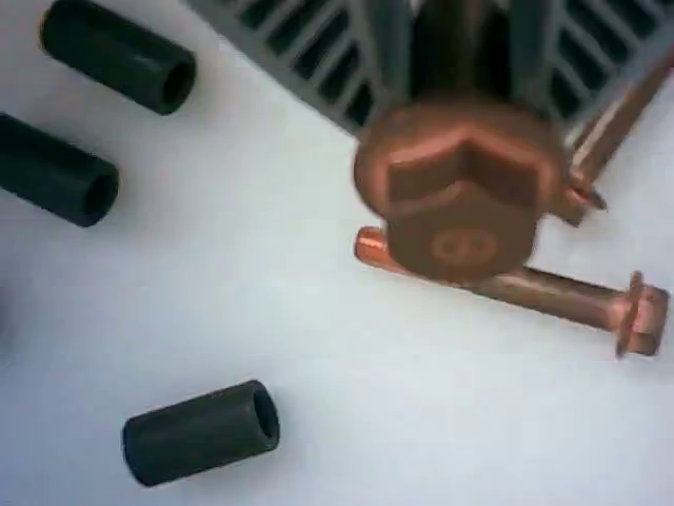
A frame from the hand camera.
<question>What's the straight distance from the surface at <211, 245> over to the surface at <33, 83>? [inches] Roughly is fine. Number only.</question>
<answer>4</answer>
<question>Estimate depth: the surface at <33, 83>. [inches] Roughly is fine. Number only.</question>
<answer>9</answer>
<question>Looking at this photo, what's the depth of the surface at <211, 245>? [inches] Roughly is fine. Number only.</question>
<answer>9</answer>
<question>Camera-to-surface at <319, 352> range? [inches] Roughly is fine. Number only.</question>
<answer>10</answer>
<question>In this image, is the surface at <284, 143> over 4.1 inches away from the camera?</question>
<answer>yes</answer>
